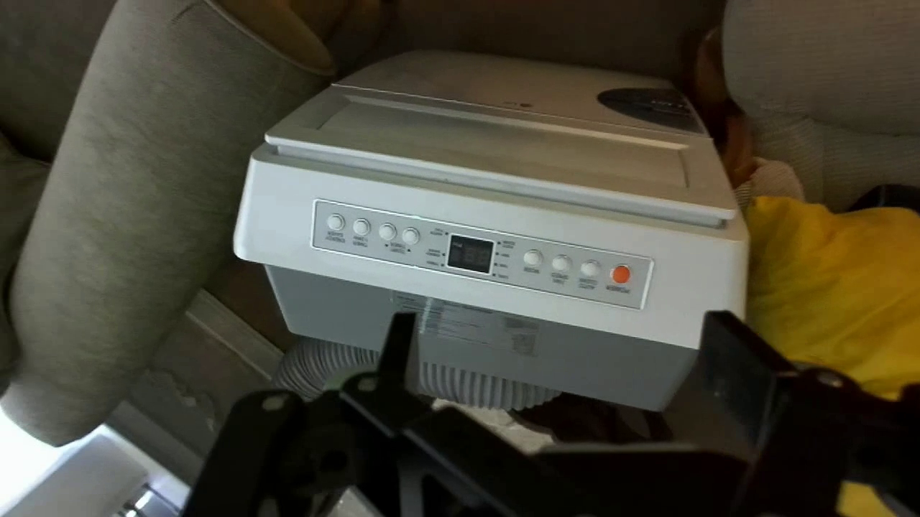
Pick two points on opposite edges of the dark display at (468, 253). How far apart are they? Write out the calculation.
True size ≈ 3.9 cm
Endpoints: (449, 249), (490, 258)
Size in the image = √((490 − 449)² + (258 − 249)²) = 42 px
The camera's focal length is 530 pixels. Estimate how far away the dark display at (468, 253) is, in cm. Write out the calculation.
Distance = focal length × true size / size in the image = 530 × 3.9 / 42 = 49.2 cm
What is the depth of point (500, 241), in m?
0.473
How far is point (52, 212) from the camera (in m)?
0.728
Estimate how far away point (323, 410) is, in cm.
11.3
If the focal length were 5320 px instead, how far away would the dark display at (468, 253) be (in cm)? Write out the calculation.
Distance = focal length × true size / size in the image = 5320 × 3.9 / 42 = 494.0 cm
